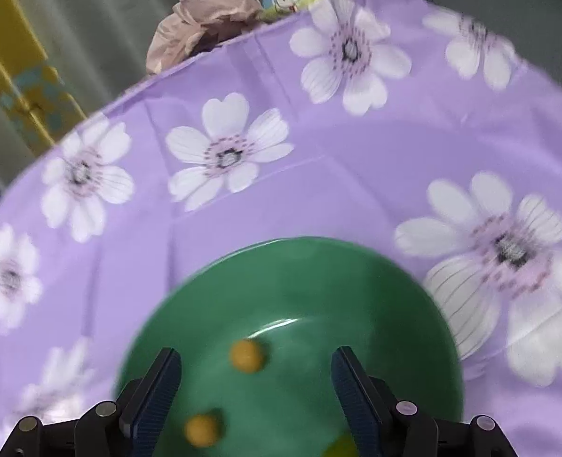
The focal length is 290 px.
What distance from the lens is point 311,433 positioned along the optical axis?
0.514ft

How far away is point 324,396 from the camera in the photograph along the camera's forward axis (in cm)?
17.4

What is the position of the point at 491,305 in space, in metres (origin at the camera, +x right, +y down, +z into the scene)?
(0.172, 0.053, 0.184)

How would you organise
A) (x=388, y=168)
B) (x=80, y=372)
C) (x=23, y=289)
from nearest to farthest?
(x=80, y=372) → (x=388, y=168) → (x=23, y=289)

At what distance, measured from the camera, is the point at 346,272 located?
0.184 meters

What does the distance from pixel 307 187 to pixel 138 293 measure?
0.829 ft

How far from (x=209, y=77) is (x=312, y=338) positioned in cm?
46.4

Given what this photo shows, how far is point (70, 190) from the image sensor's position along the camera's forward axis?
1.521ft

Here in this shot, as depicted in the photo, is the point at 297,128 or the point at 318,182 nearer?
the point at 318,182

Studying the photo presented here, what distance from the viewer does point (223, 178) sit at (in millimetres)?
467

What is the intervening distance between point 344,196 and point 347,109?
0.850 ft

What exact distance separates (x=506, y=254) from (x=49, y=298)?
0.699 m

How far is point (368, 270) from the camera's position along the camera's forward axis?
0.170 meters

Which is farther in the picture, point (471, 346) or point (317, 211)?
point (317, 211)

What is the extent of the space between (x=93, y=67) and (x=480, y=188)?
105.8cm

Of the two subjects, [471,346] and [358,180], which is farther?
[358,180]

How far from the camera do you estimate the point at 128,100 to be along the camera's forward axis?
1.522 feet

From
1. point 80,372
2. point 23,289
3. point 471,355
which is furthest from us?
point 23,289

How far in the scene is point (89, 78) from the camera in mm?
717

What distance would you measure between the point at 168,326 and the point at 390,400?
166mm

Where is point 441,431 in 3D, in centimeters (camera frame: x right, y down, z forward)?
(4.9, 5.6, 6.0)

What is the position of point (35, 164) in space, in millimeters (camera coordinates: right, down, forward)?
(-536, -172, 467)

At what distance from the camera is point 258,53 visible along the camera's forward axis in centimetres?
46.7
